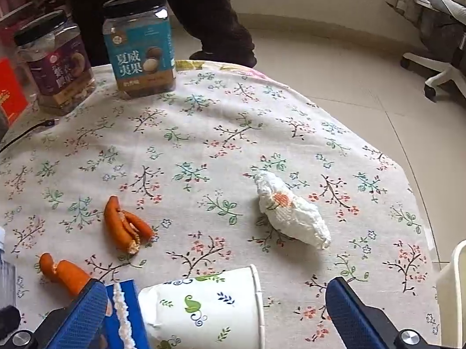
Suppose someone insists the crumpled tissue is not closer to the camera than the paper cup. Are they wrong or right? Right
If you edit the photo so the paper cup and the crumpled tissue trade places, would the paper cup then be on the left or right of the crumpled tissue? Right
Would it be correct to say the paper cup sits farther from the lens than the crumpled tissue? No
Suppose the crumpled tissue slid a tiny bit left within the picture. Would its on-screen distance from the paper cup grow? No
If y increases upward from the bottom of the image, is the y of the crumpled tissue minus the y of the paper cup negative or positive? Positive
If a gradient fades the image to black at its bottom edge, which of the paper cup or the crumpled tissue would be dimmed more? The paper cup
